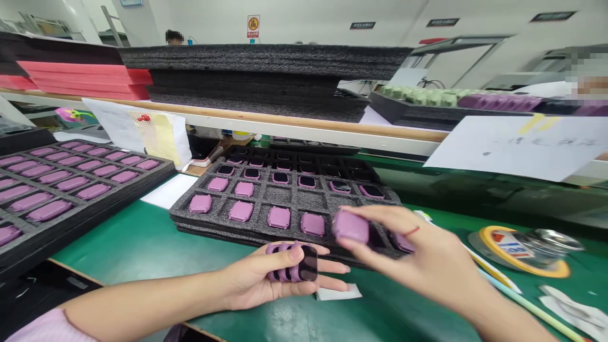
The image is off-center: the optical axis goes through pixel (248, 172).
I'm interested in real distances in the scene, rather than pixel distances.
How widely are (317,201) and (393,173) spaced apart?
73.8cm

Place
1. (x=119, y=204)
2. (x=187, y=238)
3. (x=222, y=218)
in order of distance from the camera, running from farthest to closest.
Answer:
(x=119, y=204) > (x=187, y=238) > (x=222, y=218)

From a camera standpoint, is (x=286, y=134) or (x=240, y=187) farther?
(x=240, y=187)

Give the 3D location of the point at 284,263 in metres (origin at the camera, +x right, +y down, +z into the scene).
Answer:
(0.037, 0.123, 0.155)

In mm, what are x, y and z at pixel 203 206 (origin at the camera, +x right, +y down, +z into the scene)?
(-82, 81, 279)

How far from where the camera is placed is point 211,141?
1.665ft

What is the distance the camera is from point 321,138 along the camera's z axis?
0.289m

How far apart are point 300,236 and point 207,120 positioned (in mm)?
336

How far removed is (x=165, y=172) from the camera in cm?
43.1

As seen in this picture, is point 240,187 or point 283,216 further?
point 240,187

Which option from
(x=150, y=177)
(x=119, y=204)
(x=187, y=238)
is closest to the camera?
(x=187, y=238)

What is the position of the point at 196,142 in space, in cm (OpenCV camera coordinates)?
(-15.5, -12.1, 45.5)

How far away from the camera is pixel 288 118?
0.899 ft

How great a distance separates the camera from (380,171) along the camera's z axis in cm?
80.1

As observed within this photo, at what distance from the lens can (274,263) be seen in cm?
16.0

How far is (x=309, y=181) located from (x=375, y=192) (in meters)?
0.145

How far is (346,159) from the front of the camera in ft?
1.534

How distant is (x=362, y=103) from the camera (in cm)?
22.9

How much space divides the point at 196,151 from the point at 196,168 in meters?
0.073

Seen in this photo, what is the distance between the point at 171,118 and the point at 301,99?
274mm

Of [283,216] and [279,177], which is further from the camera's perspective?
[279,177]

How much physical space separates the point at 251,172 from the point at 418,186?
913mm

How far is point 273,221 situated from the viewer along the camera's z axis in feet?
0.851
